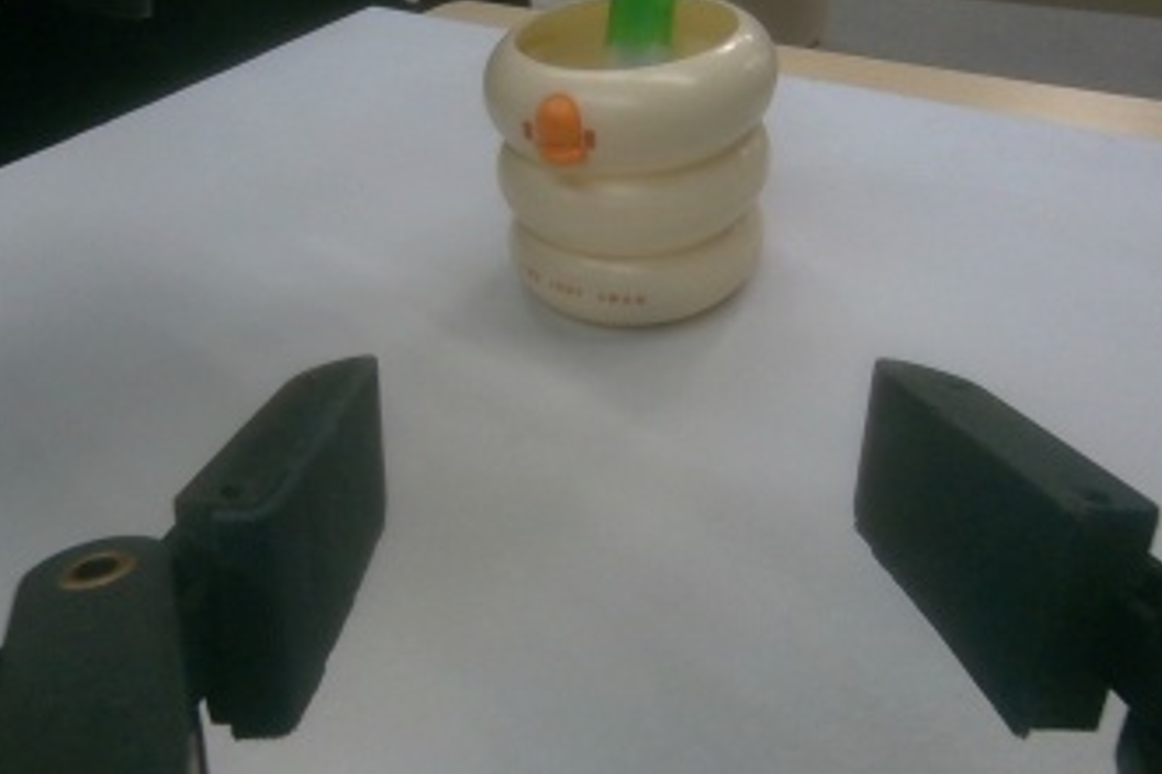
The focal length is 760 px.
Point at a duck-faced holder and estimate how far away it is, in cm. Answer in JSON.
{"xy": [631, 166], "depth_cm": 24.3}
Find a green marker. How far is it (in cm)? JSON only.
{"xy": [638, 1], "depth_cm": 27.2}
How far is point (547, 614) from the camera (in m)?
0.209
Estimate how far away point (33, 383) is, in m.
0.307
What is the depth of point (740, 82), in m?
0.240
